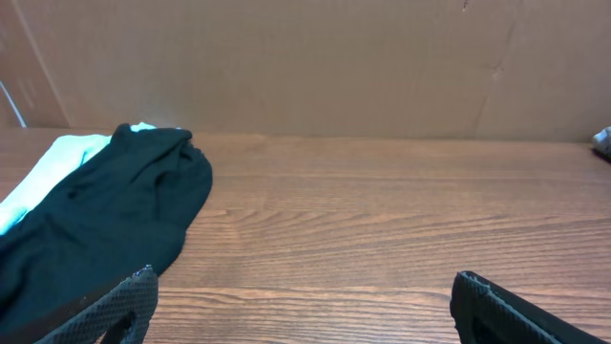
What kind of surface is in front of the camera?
A brown wood-grain surface

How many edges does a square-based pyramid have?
A square-based pyramid has eight edges.

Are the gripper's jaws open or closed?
Open

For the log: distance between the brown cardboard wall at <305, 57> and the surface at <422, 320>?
43.6 centimeters

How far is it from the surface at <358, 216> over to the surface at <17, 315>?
34.0 centimeters

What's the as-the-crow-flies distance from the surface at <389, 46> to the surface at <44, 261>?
54.7 centimeters

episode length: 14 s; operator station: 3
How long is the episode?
The episode is 14 seconds long.

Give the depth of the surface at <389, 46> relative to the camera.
53.3 centimeters

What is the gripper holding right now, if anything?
The gripper isn't holding anything.

